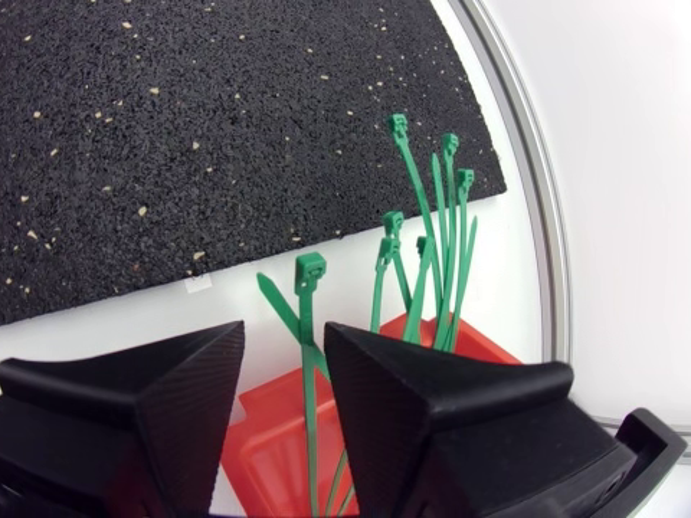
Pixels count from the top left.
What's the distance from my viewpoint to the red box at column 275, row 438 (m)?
approximately 0.12 m
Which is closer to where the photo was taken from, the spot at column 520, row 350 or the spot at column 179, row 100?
the spot at column 179, row 100
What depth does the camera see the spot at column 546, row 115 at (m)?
approximately 0.35 m
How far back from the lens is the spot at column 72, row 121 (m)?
approximately 0.12 m
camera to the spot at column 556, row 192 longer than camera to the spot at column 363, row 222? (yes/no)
yes
